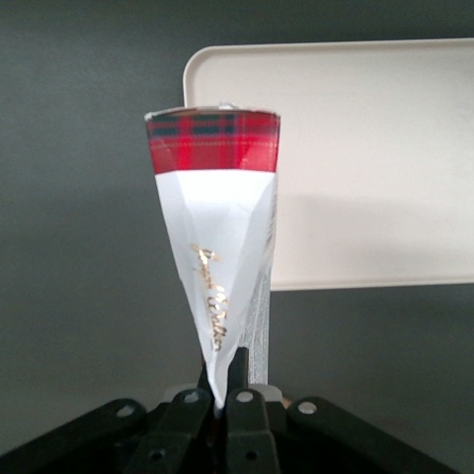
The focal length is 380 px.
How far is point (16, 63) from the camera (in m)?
0.405
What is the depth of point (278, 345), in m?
0.470
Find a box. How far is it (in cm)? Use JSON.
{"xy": [216, 268], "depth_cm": 12.2}
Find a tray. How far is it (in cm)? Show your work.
Location: (399, 158)
Endpoints: (361, 42), (369, 286)
Apparent span = sqrt((369 - 361)^2 + (286 - 42)^2) = 244 px
Actual span: about 26.9 cm
Depth = focal length * actual span / apparent span = 380 * 26.9 / 244 = 41.9 cm
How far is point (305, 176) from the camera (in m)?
0.428
